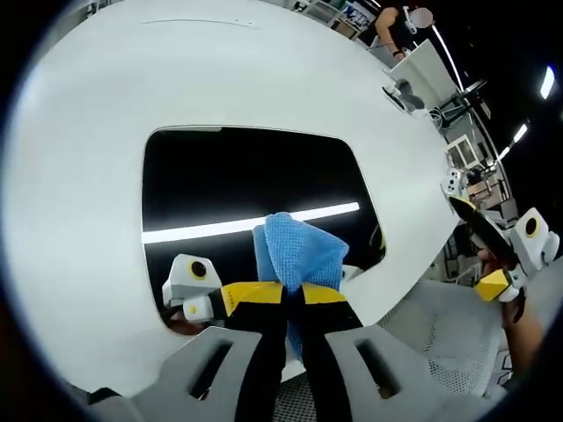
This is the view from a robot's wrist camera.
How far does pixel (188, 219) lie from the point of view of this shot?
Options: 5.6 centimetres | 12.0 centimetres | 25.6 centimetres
12.0 centimetres
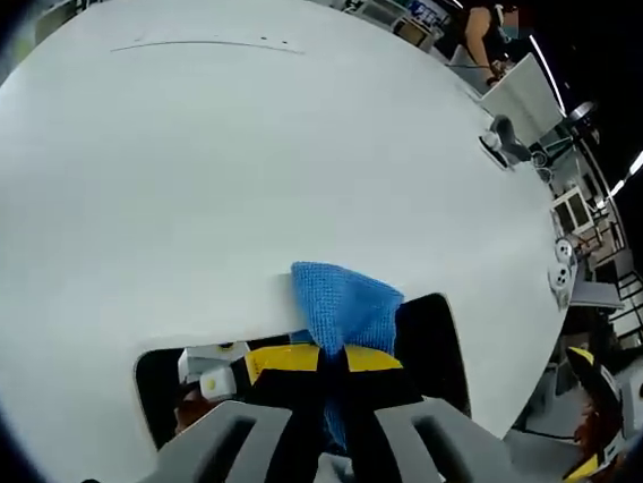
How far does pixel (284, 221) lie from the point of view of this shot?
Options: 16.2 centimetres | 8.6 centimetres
16.2 centimetres
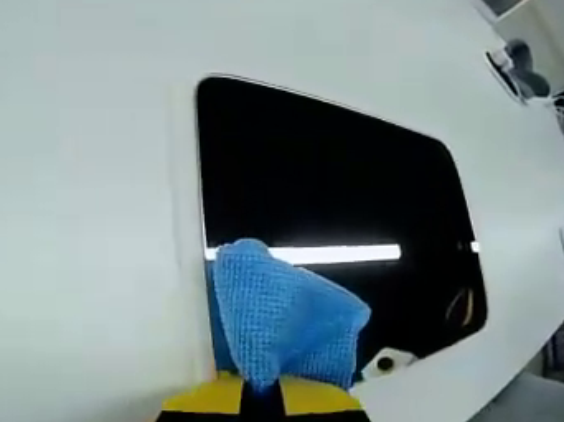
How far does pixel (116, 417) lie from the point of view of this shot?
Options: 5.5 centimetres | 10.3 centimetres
10.3 centimetres
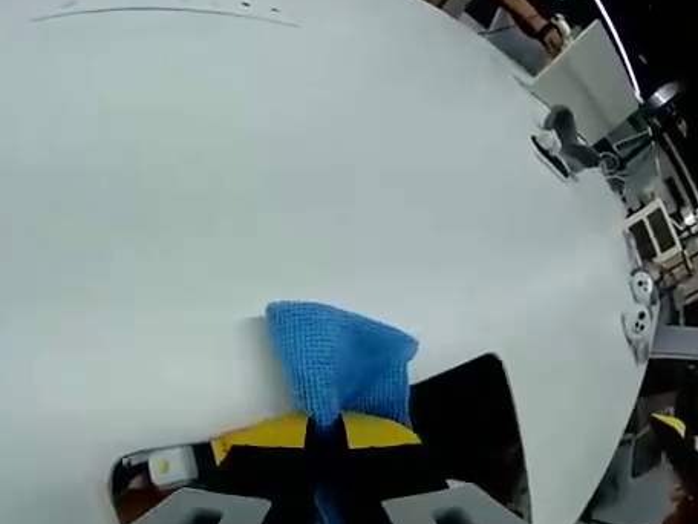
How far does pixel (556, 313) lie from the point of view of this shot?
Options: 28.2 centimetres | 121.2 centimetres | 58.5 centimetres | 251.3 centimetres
28.2 centimetres
